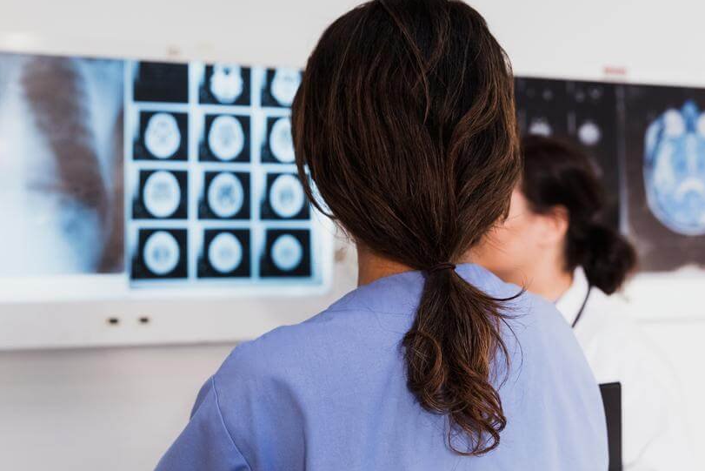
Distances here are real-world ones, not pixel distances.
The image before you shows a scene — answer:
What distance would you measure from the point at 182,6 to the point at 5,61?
330mm

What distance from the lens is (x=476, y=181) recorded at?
1.95 feet

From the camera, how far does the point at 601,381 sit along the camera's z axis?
101 cm

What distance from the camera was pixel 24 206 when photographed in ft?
3.84

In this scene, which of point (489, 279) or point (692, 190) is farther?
point (692, 190)

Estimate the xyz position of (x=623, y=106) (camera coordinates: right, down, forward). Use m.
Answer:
(0.62, -0.29, 1.56)

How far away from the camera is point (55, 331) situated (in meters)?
1.19

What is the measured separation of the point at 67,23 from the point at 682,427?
1.22 meters

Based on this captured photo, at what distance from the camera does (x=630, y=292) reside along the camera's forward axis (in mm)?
1530

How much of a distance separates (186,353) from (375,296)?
0.81 metres

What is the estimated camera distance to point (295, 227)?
51.9 inches

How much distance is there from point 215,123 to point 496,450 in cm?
89

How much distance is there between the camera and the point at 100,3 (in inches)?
49.2

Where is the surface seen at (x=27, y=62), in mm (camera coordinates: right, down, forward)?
(-568, -302, 1184)

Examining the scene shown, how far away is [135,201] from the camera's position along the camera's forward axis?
1.23m

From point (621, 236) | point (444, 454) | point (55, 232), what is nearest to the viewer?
point (444, 454)

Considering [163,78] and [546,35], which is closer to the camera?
[163,78]

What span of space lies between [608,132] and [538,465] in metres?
1.13

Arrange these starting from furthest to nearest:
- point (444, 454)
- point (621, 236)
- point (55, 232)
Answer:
point (621, 236)
point (55, 232)
point (444, 454)

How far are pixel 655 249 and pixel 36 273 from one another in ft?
4.27

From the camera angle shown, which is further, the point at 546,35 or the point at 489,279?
the point at 546,35

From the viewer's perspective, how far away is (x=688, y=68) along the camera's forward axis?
1606 mm

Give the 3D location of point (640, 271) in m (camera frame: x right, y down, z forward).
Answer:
(0.65, 0.08, 1.55)
